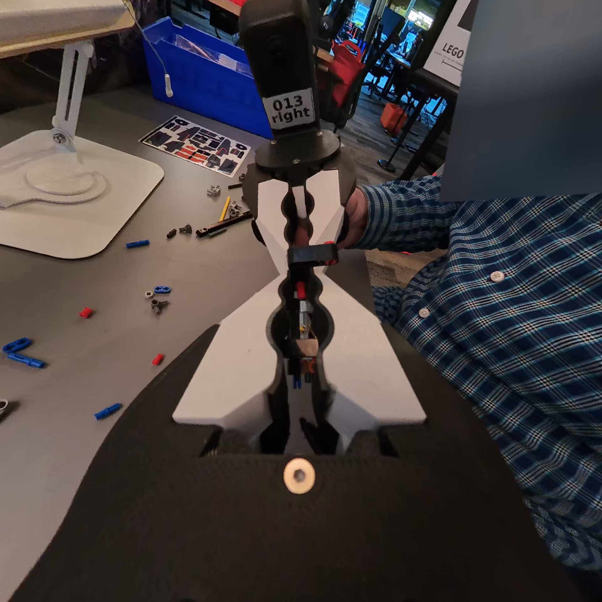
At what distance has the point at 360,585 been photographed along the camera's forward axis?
0.122ft

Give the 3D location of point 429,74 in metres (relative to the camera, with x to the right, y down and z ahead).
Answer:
(0.267, -0.471, 0.525)

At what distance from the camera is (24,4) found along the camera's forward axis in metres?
0.17

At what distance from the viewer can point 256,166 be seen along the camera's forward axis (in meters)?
0.22

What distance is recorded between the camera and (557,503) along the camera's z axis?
0.747 feet

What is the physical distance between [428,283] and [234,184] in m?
0.36

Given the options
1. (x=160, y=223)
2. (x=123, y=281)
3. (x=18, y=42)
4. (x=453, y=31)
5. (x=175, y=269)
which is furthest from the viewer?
(x=453, y=31)

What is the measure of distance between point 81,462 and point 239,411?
0.20 m

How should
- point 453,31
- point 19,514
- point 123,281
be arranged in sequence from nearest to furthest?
point 19,514, point 123,281, point 453,31

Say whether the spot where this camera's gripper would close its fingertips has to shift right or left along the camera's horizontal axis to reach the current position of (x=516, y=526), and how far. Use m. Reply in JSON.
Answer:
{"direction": "right", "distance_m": 0.039}

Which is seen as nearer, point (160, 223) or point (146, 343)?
point (146, 343)

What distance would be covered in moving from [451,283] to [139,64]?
28.89 inches

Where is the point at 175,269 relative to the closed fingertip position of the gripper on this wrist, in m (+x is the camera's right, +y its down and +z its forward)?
(-0.149, -0.022, 0.149)

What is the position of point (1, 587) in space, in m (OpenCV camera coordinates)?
(-0.164, 0.156, 0.138)

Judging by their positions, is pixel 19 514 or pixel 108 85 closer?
pixel 19 514

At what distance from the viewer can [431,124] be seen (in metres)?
4.31

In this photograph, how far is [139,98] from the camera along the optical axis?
0.52m

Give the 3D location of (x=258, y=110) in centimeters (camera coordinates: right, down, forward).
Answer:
(-9.3, -42.0, 55.6)

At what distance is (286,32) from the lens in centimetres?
15.7

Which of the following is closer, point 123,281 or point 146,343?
point 146,343

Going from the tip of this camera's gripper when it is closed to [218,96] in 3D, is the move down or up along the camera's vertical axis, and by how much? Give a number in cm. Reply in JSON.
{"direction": "up", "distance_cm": 41.7}

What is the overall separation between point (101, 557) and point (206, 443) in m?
0.02

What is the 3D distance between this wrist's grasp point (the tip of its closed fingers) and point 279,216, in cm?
5.4

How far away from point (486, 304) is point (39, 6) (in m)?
0.42

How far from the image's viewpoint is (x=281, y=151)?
21.5cm

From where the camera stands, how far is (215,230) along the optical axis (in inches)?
14.09

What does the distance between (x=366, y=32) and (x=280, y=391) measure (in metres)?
3.07
